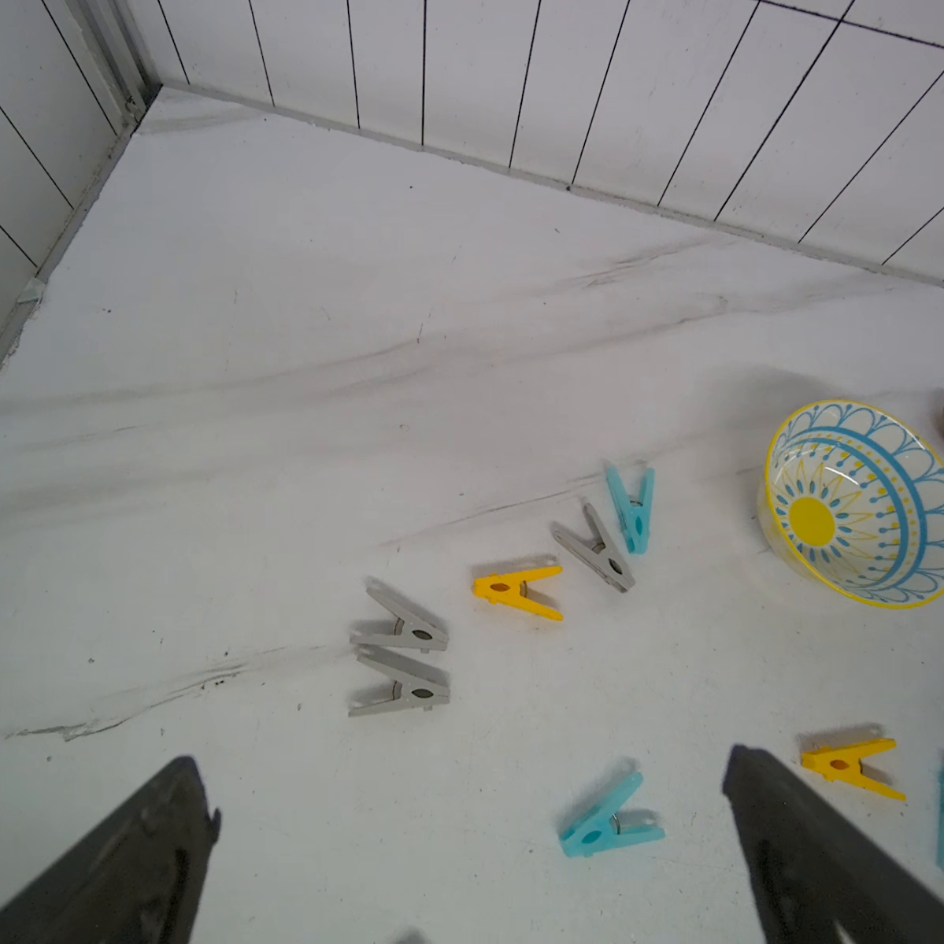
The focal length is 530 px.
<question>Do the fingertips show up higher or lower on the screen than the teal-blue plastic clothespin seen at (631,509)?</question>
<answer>Lower.</answer>
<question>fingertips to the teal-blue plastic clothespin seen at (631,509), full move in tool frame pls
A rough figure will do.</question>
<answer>Right by 0.12 m; down by 0.09 m; forward by 0.24 m.</answer>
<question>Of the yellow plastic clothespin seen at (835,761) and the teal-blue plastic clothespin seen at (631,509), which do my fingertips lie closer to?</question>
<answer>The teal-blue plastic clothespin.</answer>
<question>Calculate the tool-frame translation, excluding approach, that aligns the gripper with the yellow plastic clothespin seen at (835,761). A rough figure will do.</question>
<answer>Right by 0.22 m; down by 0.19 m.</answer>
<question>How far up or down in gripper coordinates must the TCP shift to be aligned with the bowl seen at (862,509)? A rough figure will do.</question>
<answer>Down by 0.09 m.</answer>
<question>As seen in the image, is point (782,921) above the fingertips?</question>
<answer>No.</answer>
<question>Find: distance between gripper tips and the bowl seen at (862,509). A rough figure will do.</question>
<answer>About 0.38 m.</answer>
